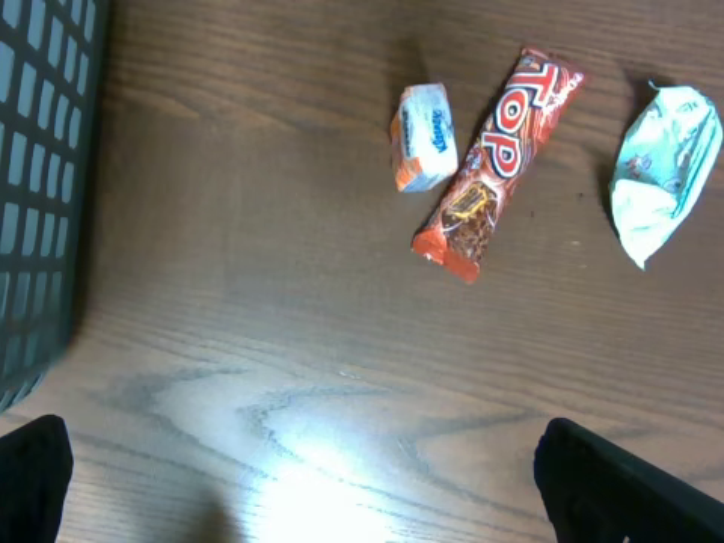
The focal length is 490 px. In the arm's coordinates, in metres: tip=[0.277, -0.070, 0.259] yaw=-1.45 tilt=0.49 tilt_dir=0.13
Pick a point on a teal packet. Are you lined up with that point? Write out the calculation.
Teal packet: at (676, 134)
Where the gripper would land: (301, 332)
Offset right in the image ≈ 0.244 m
Offset up in the image ≈ 0.134 m
Image right, in the arm's axes = (cos(yaw), sin(yaw)) = (cos(-1.45), sin(-1.45)) = (0.121, -0.993)
Image up, in the arm's axes = (-sin(yaw), cos(yaw)) = (0.993, 0.121)
Move = offset right × image right + offset up × image up = 0.244 × (0.121, -0.993) + 0.134 × (0.993, 0.121) = (0.163, -0.226) m
Target = tip + move = (0.277, -0.070) + (0.163, -0.226) = (0.440, -0.296) m
Distance to move = √(0.163² + (-0.226)²) = 0.279 m
Lined up (within 0.02 m)? 0.279 ≥ 0.02, so no
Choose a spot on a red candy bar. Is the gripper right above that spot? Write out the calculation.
Red candy bar: at (451, 240)
Where the gripper would land: (301, 332)
Offset right in the image ≈ 0.105 m
Offset up in the image ≈ 0.066 m
Image right, in the arm's axes = (cos(yaw), sin(yaw)) = (cos(-1.45), sin(-1.45)) = (0.121, -0.993)
Image up, in the arm's axes = (-sin(yaw), cos(yaw)) = (0.993, 0.121)
Move = offset right × image right + offset up × image up = 0.105 × (0.121, -0.993) + 0.066 × (0.993, 0.121) = (0.078, -0.096) m
Target = tip + move = (0.277, -0.070) + (0.078, -0.096) = (0.355, -0.166) m
Distance to move = √(0.078² + (-0.096)²) = 0.124 m
Lined up (within 0.02 m)? 0.124 ≥ 0.02, so no
